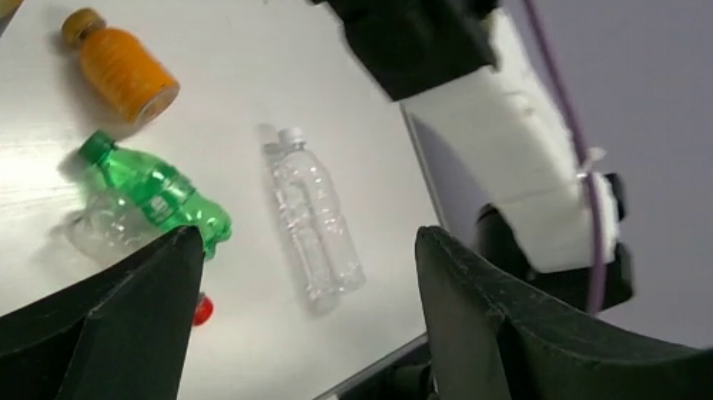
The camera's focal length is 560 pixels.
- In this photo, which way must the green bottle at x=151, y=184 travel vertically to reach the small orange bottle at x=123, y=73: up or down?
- Up.
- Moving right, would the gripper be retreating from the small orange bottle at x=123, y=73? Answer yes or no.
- Yes.
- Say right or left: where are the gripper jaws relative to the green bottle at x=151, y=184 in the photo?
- Right.
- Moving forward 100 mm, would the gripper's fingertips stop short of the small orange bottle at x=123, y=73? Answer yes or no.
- Yes.
